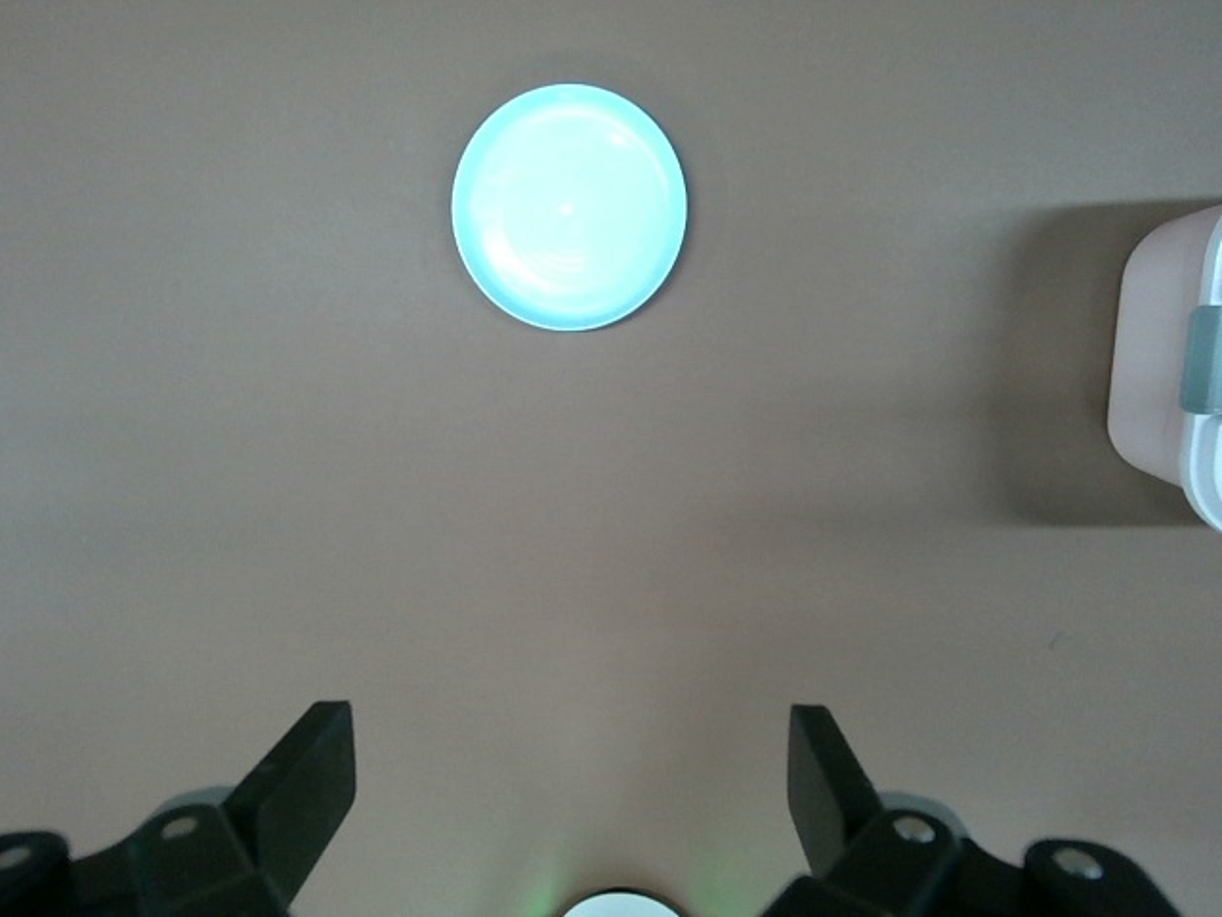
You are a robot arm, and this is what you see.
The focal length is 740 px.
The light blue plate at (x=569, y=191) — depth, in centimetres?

It's roughly 58.8cm from the lens.

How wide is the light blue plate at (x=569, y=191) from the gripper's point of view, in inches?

About 7.3in.

